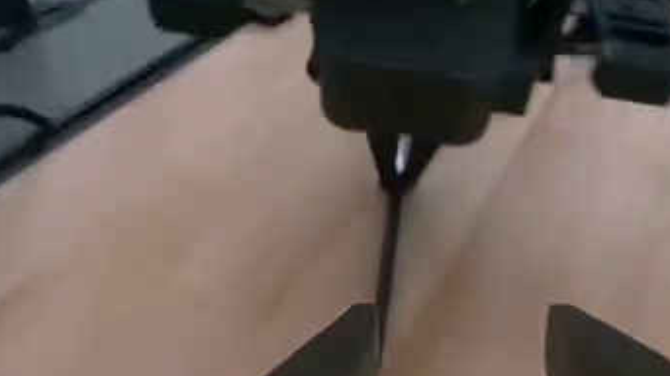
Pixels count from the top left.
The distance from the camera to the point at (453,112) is 0.151 metres.
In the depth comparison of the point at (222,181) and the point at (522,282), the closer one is the point at (522,282).
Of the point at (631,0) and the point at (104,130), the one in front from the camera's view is the point at (631,0).
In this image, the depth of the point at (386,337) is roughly 0.219 metres.
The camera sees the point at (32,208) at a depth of 0.283 metres.
